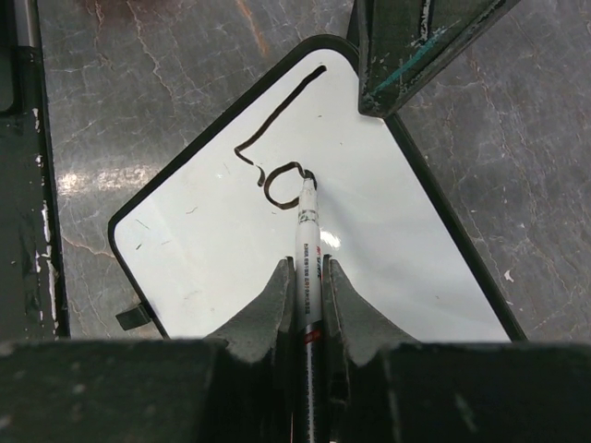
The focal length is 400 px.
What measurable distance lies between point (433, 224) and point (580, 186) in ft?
0.890

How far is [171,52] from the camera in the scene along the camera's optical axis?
0.317m

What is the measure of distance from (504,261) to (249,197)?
0.243 m

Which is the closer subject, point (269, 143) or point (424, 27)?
point (424, 27)

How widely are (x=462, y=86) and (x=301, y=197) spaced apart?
0.245m

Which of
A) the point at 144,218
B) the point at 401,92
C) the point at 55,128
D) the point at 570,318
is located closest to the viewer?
the point at 401,92

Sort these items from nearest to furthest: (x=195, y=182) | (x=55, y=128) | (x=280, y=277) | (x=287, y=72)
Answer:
1. (x=280, y=277)
2. (x=287, y=72)
3. (x=195, y=182)
4. (x=55, y=128)

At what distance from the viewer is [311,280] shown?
0.383 ft

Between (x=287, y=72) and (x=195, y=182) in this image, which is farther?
(x=195, y=182)

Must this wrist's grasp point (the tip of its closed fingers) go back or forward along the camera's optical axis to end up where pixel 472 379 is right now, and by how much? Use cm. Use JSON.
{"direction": "back", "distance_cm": 11.7}

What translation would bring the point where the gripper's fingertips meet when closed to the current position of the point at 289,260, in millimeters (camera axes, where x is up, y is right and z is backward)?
(4, -8, 13)

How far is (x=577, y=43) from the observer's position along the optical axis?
0.357 metres

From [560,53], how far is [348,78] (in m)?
0.307

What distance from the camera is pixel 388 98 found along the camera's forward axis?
6.04 inches

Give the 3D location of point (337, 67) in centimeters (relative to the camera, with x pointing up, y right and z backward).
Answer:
(6.5, 1.8, -16.7)

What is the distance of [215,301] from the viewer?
0.244m

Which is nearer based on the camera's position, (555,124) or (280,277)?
(280,277)

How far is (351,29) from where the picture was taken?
1.082 feet

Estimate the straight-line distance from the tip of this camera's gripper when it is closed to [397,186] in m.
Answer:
0.054

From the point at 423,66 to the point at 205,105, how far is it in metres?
0.213

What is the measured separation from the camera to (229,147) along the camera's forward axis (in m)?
0.206

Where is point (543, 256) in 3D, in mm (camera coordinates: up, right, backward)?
(-30, 218, -338)

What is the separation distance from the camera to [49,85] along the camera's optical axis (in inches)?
12.01

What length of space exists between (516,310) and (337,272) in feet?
0.927

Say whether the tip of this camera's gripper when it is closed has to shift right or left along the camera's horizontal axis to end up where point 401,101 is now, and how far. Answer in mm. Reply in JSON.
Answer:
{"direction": "right", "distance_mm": 35}

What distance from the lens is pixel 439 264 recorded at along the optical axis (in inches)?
6.67

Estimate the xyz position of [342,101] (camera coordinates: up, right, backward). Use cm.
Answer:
(5.1, 2.0, -17.1)
